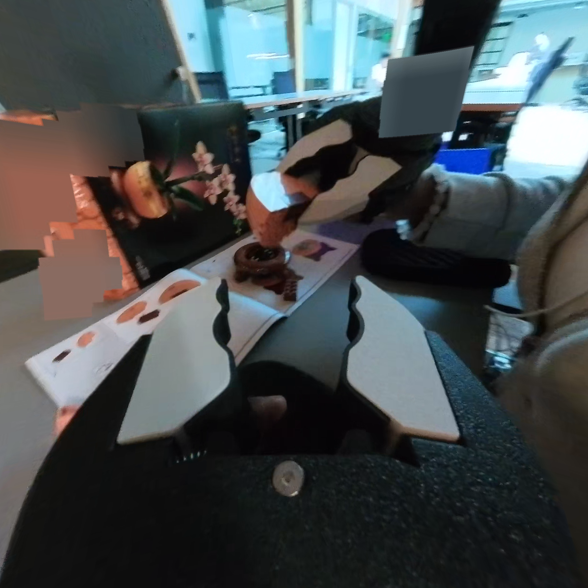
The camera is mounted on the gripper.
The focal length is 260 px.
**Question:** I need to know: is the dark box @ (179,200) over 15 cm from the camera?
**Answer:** Yes

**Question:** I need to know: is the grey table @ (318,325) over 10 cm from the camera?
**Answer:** Yes

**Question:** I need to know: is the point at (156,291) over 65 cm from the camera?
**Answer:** No

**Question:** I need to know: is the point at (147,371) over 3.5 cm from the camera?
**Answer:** Yes

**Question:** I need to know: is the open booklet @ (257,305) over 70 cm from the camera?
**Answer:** No

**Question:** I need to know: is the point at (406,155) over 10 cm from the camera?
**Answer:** Yes

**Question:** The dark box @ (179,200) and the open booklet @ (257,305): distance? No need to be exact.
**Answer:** It's about 18 cm.

